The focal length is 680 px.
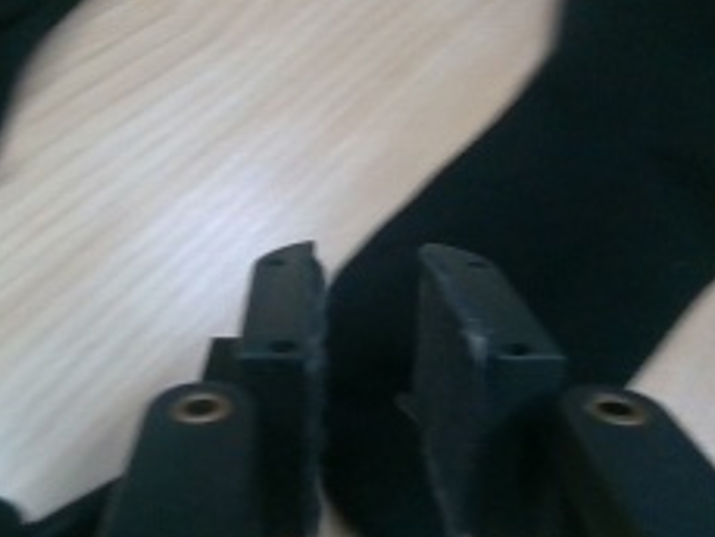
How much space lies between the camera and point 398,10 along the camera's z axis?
240 millimetres

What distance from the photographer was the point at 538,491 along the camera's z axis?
7.9 cm

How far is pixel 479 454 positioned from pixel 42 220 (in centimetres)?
12.9

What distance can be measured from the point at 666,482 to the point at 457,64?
18.7 cm

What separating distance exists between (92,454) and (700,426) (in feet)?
0.463

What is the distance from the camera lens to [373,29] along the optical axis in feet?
0.759

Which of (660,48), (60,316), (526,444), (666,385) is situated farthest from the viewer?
(660,48)

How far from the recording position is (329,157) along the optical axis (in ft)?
0.636

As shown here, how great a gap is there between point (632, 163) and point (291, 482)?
171 mm

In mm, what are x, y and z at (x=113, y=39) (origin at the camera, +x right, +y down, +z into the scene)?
(-75, -71, 204)

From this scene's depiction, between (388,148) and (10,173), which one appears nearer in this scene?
(10,173)

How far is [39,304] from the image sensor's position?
150 mm

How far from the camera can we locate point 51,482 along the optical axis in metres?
0.130

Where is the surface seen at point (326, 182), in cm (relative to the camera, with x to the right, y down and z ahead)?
(-0.9, -2.4, 18.8)

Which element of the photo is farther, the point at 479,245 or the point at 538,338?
the point at 479,245

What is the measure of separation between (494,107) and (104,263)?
13.1 centimetres

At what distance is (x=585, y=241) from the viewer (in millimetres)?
192

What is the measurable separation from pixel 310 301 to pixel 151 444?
3.3cm

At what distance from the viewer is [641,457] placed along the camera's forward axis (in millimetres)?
66

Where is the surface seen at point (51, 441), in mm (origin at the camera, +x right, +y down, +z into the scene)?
(-63, 36, 134)

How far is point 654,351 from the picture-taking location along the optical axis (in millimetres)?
178

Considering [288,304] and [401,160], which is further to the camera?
[401,160]

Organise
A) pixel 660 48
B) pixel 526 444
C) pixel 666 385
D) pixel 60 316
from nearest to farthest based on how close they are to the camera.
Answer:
pixel 526 444 < pixel 60 316 < pixel 666 385 < pixel 660 48
